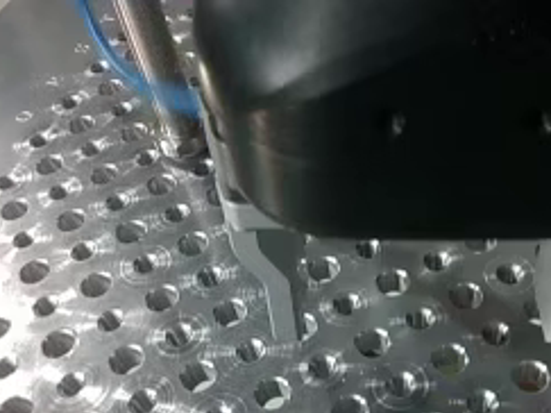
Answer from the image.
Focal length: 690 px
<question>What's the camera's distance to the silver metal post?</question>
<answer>approx. 18.9 centimetres</answer>
